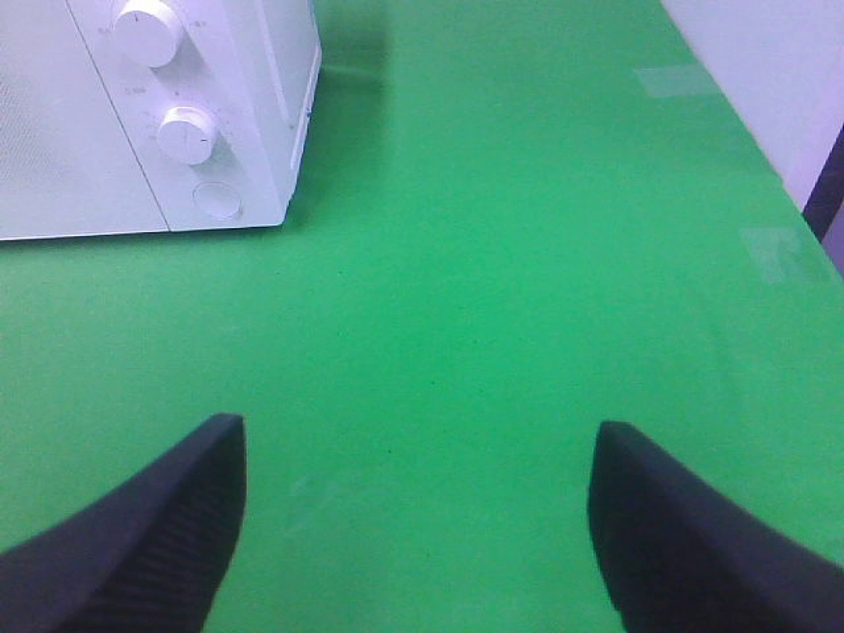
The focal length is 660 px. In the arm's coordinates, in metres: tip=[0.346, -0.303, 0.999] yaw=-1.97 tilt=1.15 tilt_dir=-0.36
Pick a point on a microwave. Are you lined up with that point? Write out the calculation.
Microwave: pixel (160, 118)
Where the gripper would land, going straight down: below the picture
Gap right in the picture ~ -0.180 m
Gap up in the picture ~ 0.339 m
Picture right, in the arm's axes = (cos(yaw), sin(yaw)) = (cos(-1.97), sin(-1.97)) = (-0.389, -0.921)
Picture up, in the arm's axes = (-sin(yaw), cos(yaw)) = (0.921, -0.389)
Move = gap right * picture right + gap up * picture up = -0.180 * (-0.389, -0.921) + 0.339 * (0.921, -0.389) = (0.382, 0.034) m
Goal = tip + move = (0.346, -0.303) + (0.382, 0.034) = (0.728, -0.269) m
Distance to move = sqrt(0.382**2 + 0.034**2) = 0.384 m
Lined up (within 0.02 m)? 0.384 >= 0.02, so no
